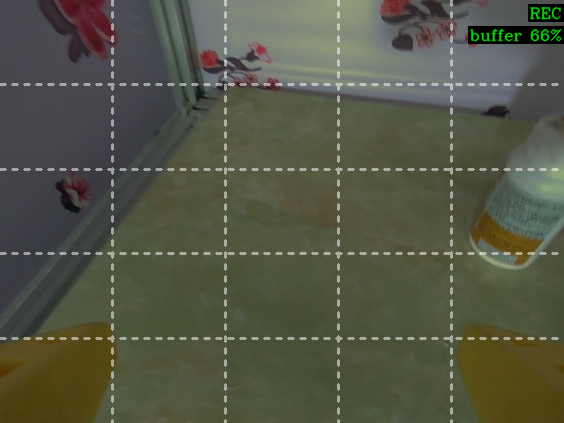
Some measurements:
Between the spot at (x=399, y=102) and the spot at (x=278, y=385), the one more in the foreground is the spot at (x=278, y=385).
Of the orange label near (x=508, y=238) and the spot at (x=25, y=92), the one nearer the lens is the orange label near (x=508, y=238).
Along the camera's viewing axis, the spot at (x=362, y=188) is 12.9 inches out.
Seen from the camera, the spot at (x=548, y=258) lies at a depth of 10.5 inches.
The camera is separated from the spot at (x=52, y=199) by 12.7 inches.
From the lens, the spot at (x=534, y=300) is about 9.6 inches away.
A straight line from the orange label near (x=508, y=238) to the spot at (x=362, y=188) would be 5.0 inches long.
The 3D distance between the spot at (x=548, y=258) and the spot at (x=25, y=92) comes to 17.3 inches.
